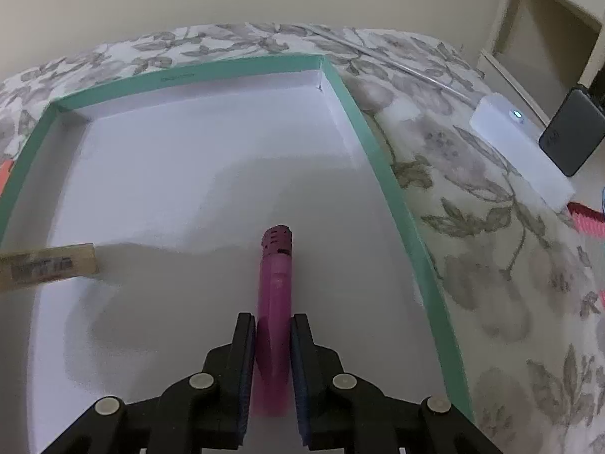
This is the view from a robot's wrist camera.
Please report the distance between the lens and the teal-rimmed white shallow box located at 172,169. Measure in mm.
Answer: Maybe 184 mm.
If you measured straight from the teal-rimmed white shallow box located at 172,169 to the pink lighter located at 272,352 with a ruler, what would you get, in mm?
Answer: ~129 mm
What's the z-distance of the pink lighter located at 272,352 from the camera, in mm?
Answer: Roughly 113 mm from the viewpoint.
